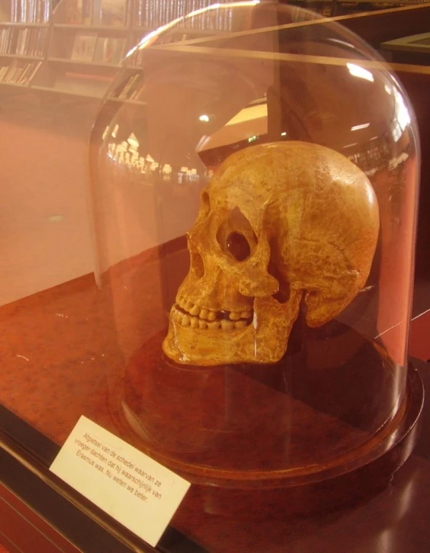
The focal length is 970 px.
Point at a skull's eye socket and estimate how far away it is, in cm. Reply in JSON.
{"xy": [236, 236], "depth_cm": 81.5}
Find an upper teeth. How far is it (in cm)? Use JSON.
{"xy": [208, 316], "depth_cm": 80.4}
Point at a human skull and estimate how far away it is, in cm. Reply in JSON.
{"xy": [271, 252], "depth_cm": 78.5}
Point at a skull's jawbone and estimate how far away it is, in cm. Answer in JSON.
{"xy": [220, 346], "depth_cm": 80.4}
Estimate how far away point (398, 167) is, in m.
0.854
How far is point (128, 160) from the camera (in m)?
0.946
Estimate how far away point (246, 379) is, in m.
0.826
